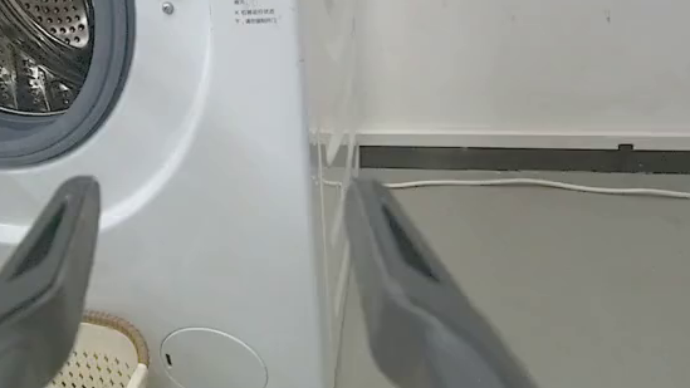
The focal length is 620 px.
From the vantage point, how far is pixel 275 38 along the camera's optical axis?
42.4 centimetres

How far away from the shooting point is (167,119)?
1.605 ft

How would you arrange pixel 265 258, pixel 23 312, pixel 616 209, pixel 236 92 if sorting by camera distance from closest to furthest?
pixel 23 312
pixel 236 92
pixel 265 258
pixel 616 209

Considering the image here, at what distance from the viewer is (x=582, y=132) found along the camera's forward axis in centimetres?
105.1

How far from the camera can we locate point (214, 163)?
19.19 inches

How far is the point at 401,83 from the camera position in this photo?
1.027 meters

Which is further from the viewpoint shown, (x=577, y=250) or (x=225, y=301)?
(x=577, y=250)

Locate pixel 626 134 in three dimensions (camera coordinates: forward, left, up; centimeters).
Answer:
(104.6, -41.7, 9.3)

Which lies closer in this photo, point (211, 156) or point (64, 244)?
point (64, 244)

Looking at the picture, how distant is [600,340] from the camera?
31.32 inches

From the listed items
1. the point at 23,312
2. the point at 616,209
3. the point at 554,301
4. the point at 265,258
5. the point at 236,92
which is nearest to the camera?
the point at 23,312

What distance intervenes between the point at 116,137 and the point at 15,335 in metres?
0.465

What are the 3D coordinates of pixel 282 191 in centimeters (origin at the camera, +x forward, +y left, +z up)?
(49.5, 5.1, 0.3)

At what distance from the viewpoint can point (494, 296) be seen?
859 millimetres

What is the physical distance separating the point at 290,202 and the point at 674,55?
71.6 centimetres

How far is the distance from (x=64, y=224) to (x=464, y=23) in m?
0.939

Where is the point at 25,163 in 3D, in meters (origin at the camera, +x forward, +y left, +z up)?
(0.536, 0.298, 0.028)

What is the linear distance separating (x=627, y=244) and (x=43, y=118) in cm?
78.2

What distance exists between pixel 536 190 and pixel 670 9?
31.1cm

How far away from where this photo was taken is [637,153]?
1056mm

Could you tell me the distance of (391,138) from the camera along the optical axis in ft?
3.494

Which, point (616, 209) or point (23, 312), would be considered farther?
point (616, 209)

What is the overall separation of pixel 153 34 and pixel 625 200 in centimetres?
80.7
